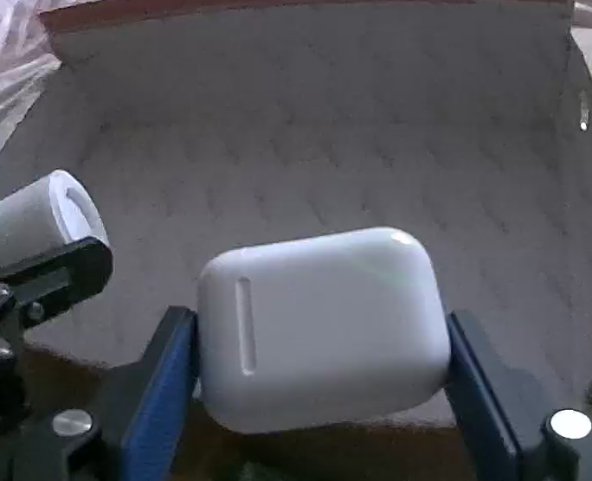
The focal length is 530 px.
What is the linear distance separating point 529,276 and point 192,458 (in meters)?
0.15

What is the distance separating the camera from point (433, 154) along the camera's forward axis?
0.813 ft

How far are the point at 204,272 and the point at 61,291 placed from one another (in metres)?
0.05

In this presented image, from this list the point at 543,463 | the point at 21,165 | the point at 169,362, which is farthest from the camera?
the point at 21,165

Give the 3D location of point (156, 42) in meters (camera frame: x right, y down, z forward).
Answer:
(-0.073, -0.101, 0.255)

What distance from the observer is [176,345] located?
0.10 metres

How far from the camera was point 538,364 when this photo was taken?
0.18 meters

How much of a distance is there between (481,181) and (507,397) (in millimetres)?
166

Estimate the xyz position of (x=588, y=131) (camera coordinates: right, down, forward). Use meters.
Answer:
(0.118, -0.042, 0.188)

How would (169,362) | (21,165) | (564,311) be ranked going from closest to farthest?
(169,362) < (564,311) < (21,165)

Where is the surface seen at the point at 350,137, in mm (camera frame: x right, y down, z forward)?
(28, -52, 266)

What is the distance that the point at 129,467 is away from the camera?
0.07m

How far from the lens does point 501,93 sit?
230 mm

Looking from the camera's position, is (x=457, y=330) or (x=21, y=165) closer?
(x=457, y=330)

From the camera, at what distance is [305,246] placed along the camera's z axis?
0.384 feet

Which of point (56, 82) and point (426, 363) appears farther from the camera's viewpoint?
point (56, 82)

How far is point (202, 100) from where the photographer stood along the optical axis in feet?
0.93

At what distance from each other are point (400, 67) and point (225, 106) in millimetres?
101

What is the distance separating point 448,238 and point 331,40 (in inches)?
4.08

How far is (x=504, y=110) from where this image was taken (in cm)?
23.8

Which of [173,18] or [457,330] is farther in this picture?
[173,18]

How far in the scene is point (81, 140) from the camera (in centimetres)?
30.4

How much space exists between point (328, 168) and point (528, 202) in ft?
0.32
